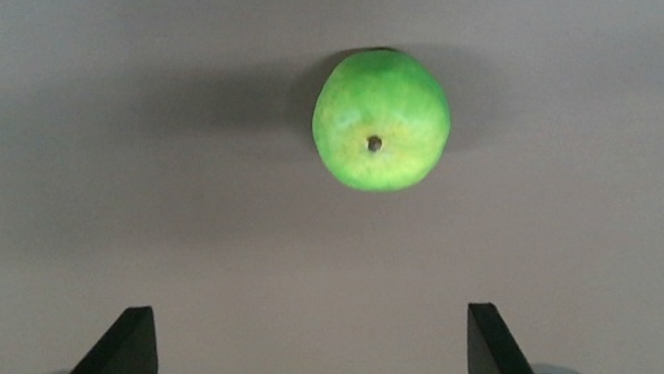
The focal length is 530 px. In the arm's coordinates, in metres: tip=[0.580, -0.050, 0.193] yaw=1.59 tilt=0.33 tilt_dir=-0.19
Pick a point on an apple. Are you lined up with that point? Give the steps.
Apple: at (381, 121)
Spot straight below the gripper: (340, 125)
Error right in the image: about 0.021 m
Error up in the image: about 0.004 m
Image right, in the arm's axes = (cos(yaw), sin(yaw)) = (cos(1.59), sin(1.59)) = (-0.019, 1.000)
Image up, in the arm's axes = (-sin(yaw), cos(yaw)) = (-1.000, -0.019)
Move = error right * image right + error up * image up = 0.021 * (-0.019, 1.000) + 0.004 * (-1.000, -0.019) = (-0.004, 0.021) m
Target = tip + move = (0.580, -0.050) + (-0.004, 0.021) = (0.576, -0.029) m
Length of the move = sqrt((-0.004)^2 + 0.021^2) = 0.021 m
Lined up (within 0.02 m)? 0.021 >= 0.02, so no
